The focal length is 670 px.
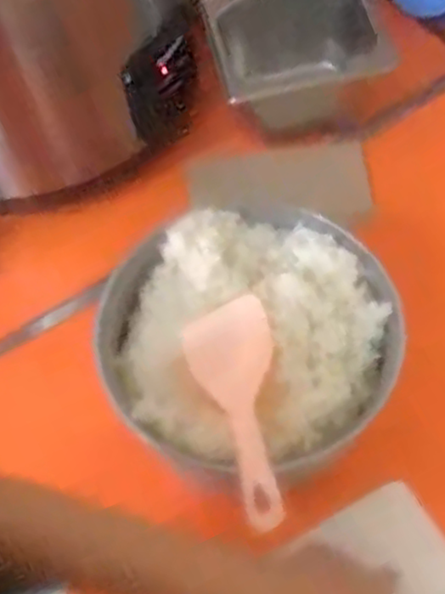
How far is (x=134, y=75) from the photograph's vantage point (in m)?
0.702

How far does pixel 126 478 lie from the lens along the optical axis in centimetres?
70.8

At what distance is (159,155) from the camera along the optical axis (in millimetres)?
771

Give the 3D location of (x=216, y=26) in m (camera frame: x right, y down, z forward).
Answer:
(-0.005, -0.281, 0.777)

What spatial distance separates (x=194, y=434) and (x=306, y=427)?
0.276ft

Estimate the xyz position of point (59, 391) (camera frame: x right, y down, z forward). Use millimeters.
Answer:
(-166, 98, 688)

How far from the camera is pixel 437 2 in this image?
0.864 meters

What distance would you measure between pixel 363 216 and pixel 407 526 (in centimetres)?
35.3

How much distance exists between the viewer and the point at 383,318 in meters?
0.518

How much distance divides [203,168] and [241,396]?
33.2cm

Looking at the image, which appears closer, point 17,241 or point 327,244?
point 327,244

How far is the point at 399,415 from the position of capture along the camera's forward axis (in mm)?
802

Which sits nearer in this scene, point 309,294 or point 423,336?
point 309,294

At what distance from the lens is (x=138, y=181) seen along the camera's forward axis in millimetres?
763

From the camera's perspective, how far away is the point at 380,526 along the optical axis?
1.815 ft

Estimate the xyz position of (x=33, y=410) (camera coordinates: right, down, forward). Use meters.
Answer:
(-0.193, 0.116, 0.685)

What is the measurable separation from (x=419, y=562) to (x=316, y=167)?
42.1cm

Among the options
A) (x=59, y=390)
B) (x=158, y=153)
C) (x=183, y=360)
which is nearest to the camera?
(x=183, y=360)

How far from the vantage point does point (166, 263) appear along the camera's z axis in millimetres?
560

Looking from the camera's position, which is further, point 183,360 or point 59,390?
point 59,390

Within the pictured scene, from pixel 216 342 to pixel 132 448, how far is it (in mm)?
240

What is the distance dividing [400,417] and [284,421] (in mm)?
357

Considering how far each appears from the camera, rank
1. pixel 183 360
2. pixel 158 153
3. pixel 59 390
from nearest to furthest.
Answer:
1. pixel 183 360
2. pixel 59 390
3. pixel 158 153
